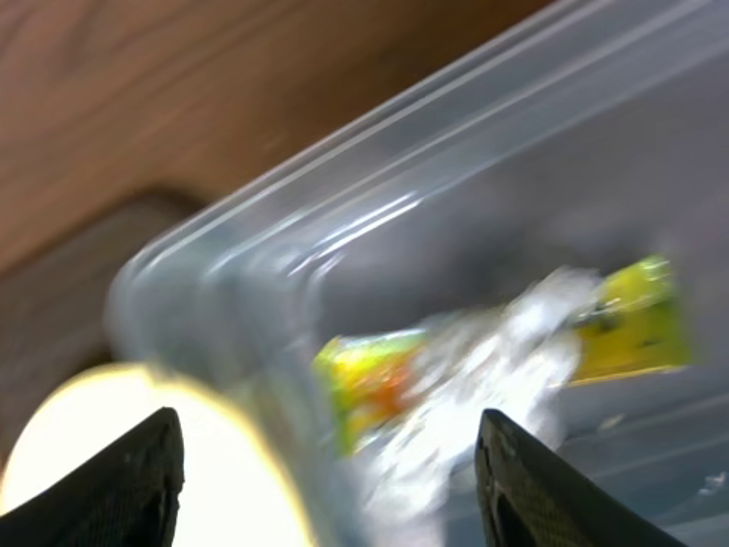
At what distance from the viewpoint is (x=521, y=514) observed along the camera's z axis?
0.249 feet

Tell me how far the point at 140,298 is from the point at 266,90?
4.95 inches

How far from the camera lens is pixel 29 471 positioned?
26.1 centimetres

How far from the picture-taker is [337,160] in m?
0.23

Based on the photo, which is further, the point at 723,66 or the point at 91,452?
the point at 91,452

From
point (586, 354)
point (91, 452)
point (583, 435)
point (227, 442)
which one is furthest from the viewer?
point (91, 452)

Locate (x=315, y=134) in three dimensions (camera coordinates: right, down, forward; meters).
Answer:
(-0.024, -0.065, 0.229)

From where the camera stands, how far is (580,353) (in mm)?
182

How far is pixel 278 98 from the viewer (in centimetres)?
23.4

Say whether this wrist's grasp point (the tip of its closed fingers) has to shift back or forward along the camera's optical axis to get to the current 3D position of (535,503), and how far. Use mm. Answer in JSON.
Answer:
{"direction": "back", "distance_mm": 23}

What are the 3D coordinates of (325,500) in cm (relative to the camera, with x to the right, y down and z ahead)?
(-1.8, 10.4, 22.6)

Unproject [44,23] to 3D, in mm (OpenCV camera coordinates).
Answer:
(-185, -145, 267)

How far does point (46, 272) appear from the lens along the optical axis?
0.27m

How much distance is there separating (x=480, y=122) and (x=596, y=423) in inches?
5.13

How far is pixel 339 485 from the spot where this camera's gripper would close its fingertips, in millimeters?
146

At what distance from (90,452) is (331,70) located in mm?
241

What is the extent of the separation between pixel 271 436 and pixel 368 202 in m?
0.12

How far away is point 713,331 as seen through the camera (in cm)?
19.2

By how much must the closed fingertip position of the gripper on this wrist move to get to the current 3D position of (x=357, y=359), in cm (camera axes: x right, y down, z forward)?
(0.5, 0.0, 10.2)

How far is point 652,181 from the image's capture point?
0.20m

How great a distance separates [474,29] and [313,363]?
0.527 feet

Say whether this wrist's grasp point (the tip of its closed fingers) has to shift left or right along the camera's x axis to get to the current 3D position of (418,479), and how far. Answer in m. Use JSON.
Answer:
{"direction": "right", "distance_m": 0.029}

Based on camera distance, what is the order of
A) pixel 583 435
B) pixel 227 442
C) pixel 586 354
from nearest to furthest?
pixel 586 354 < pixel 583 435 < pixel 227 442

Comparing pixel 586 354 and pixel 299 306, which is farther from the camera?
pixel 299 306

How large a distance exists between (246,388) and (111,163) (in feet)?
0.48

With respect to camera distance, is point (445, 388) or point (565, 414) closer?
point (445, 388)

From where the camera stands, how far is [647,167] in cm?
19.5
